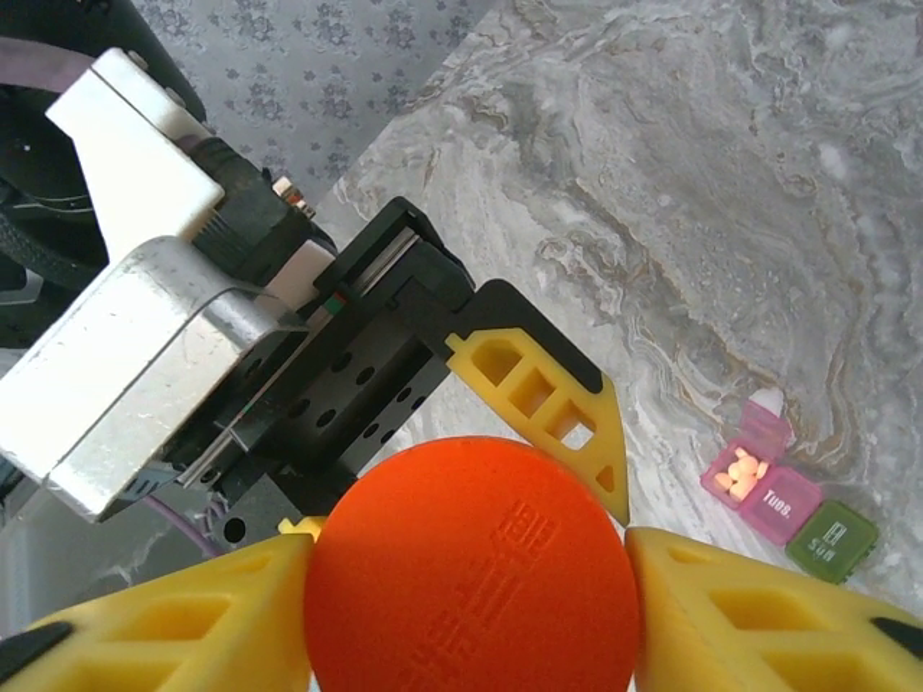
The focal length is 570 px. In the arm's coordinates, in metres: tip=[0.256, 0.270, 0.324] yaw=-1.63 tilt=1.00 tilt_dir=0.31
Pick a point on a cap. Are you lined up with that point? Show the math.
Cap: pixel (473, 561)
Spot straight below the gripper: (469, 559)
Error right in the image ~ 0.008 m
Error up in the image ~ -0.002 m
Image right, in the arm's axes = (cos(yaw), sin(yaw)) = (cos(-1.63), sin(-1.63)) = (-0.059, -0.998)
Image up, in the arm's axes = (-sin(yaw), cos(yaw)) = (0.998, -0.059)
Move = error right * image right + error up * image up = 0.008 * (-0.059, -0.998) + (-0.002) * (0.998, -0.059) = (-0.002, -0.008) m
Goal = tip + move = (0.256, 0.270) + (-0.002, -0.008) = (0.254, 0.262) m
Distance to move = sqrt((-0.002)**2 + (-0.008)**2) = 0.008 m
Lined up (within 0.02 m)? 0.008 < 0.02, so yes
